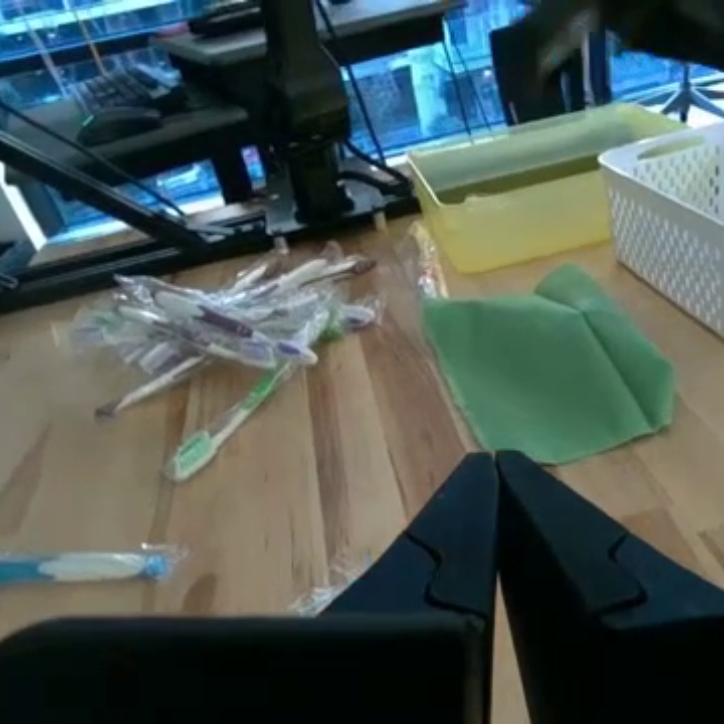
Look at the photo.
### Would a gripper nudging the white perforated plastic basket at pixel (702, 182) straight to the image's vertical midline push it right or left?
Left

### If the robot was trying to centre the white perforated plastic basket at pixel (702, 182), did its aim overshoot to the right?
No

